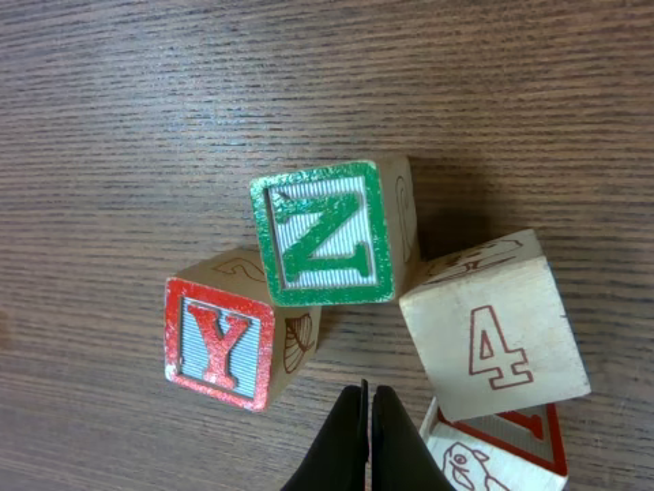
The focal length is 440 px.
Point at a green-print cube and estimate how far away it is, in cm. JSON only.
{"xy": [335, 210], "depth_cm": 9.1}
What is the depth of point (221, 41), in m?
0.122
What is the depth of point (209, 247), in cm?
13.8
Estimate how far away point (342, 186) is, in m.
0.090
